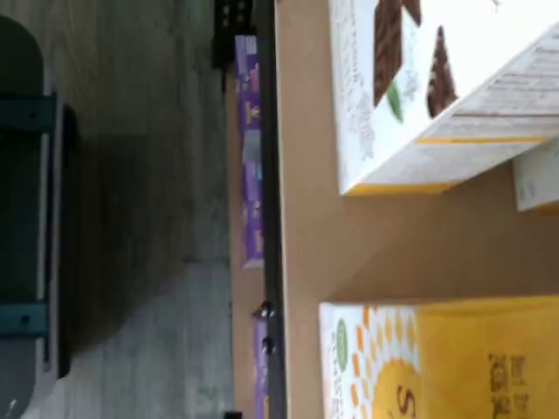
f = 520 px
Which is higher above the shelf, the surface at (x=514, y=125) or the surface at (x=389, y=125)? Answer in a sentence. It's the surface at (x=514, y=125).
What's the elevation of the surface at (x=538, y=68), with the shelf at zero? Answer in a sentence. It's 5.8 inches up.
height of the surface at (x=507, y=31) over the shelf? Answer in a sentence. It's 6.0 inches up.
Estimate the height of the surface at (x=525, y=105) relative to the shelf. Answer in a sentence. Its height is 4.9 inches.
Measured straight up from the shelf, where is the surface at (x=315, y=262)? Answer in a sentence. It's 0.0 inches up.
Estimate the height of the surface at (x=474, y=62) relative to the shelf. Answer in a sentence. It's 5.5 inches up.
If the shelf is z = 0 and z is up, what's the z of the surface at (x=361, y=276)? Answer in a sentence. Its height is 0.0 inches.
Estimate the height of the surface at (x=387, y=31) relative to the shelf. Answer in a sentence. It's 3.5 inches up.
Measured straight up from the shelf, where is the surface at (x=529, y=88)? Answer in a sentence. Its height is 5.4 inches.
